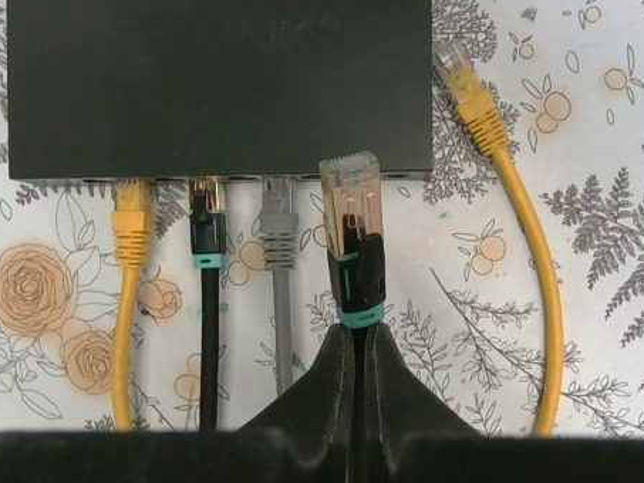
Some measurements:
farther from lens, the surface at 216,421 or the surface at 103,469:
The surface at 216,421.
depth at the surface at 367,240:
127 mm.
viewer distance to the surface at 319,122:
200 mm.
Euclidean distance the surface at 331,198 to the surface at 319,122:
83 mm.
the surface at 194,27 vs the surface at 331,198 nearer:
The surface at 331,198.
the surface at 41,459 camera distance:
34 mm.
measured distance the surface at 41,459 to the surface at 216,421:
207 mm.
